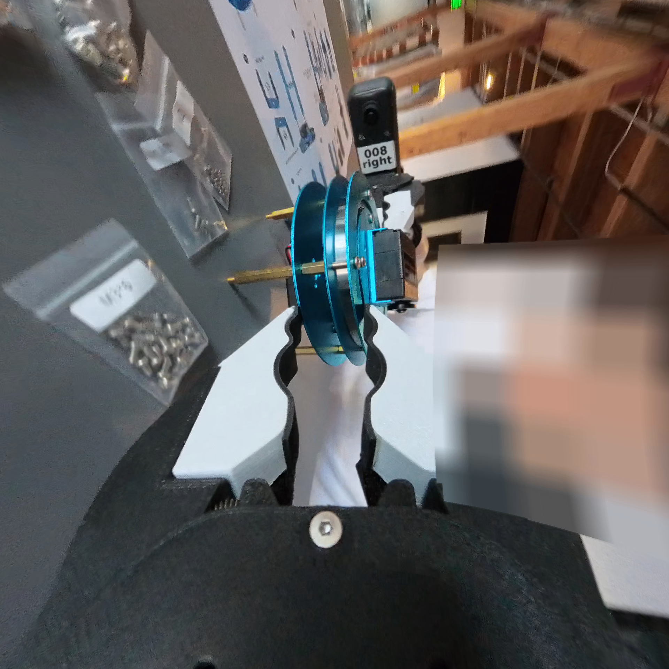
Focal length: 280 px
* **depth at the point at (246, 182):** 18.9 cm
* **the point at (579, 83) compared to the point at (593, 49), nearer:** The point at (579, 83)
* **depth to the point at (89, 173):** 9.6 cm
